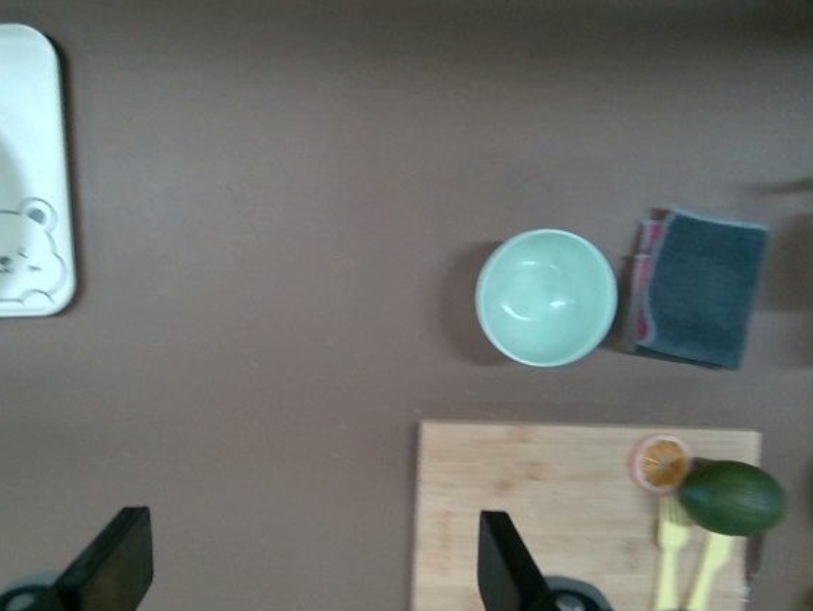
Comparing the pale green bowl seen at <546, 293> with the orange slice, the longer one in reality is the pale green bowl.
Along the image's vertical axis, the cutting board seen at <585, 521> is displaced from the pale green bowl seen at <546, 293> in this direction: down.
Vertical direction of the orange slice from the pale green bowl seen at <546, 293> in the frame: down
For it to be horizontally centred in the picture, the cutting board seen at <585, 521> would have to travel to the left.
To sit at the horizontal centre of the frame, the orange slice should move left.
